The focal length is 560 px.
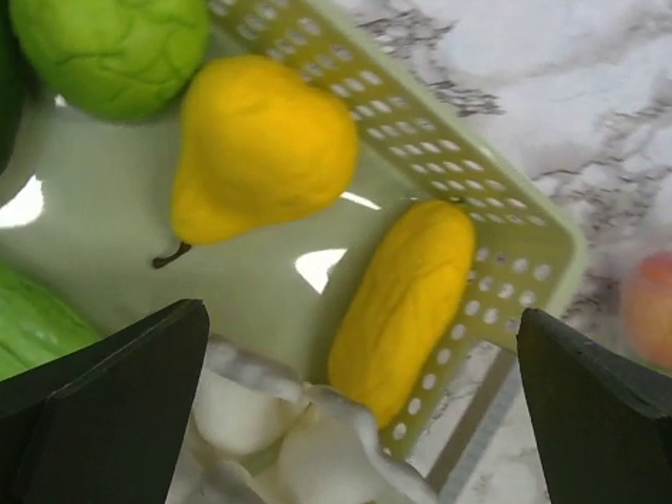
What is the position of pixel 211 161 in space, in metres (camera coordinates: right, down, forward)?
(-0.048, -0.035, 0.221)

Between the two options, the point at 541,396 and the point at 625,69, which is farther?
the point at 625,69

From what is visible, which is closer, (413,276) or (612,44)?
(413,276)

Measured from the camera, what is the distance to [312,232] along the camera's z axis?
0.948ft

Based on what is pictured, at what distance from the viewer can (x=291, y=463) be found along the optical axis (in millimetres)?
220

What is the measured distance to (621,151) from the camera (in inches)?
13.96

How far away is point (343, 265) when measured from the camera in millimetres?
297

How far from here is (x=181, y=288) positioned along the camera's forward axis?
0.887ft

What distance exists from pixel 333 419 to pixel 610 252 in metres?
0.250

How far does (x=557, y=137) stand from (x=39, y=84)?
277 millimetres

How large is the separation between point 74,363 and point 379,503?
0.457ft

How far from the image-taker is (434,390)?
0.277 metres

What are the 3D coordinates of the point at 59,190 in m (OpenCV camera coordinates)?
(-0.118, -0.027, 0.248)

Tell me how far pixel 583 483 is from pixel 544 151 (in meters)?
0.273

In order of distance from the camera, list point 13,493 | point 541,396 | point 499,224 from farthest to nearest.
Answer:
point 499,224, point 541,396, point 13,493

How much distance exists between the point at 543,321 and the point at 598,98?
27.4 centimetres

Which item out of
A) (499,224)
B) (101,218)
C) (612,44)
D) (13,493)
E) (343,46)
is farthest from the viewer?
(612,44)

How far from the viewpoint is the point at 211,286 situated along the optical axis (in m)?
0.275

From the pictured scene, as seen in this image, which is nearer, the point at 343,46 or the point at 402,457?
the point at 343,46

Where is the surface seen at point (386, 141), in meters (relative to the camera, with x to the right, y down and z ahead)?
(0.025, -0.054, 0.271)

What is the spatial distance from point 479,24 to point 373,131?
10.1cm

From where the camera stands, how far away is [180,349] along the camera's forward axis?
134mm

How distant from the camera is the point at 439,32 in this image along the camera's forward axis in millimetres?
300
